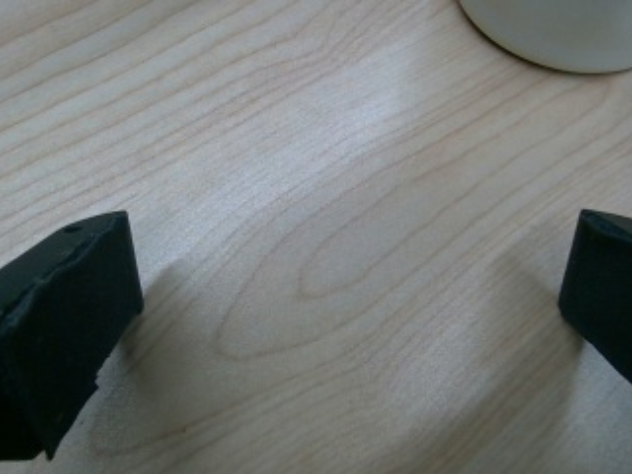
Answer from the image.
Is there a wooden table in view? yes
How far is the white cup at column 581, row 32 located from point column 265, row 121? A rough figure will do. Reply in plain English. Straight-line distance, the white cup at column 581, row 32 to point column 265, row 121: 3in.
